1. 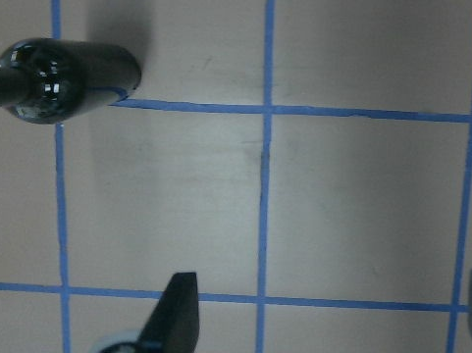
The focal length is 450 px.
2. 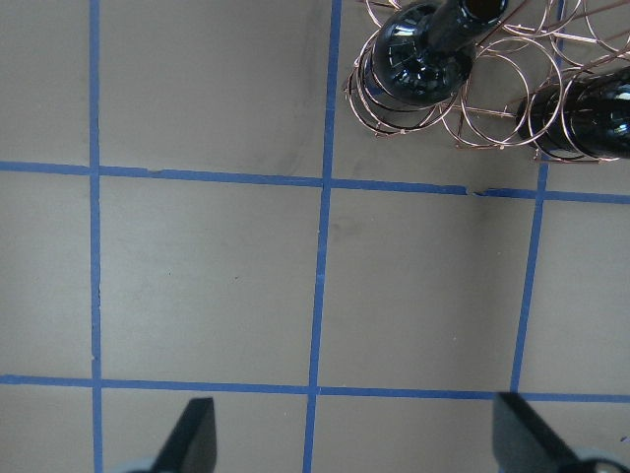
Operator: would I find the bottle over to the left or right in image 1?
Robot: left
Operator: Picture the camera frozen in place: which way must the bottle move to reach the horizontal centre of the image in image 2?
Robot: left
